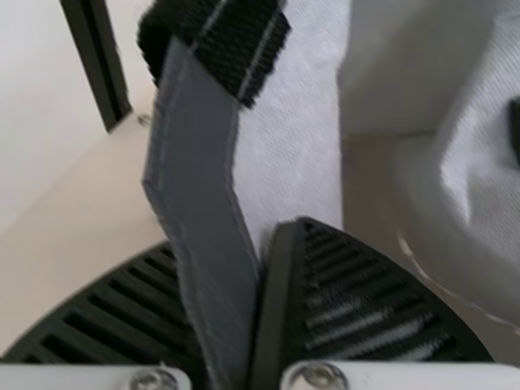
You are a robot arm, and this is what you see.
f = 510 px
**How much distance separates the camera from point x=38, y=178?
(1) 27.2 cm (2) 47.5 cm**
(2)

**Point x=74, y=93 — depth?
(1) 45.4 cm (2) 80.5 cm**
(1)

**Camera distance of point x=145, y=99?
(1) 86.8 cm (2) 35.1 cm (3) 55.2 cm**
(3)

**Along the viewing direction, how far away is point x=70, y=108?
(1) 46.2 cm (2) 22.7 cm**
(1)

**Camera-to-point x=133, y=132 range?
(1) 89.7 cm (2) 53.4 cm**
(2)

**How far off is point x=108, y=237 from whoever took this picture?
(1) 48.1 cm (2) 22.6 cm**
(1)

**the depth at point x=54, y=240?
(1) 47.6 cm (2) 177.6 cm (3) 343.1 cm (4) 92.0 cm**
(1)

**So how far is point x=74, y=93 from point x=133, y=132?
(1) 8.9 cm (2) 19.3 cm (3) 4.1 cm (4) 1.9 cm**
(1)

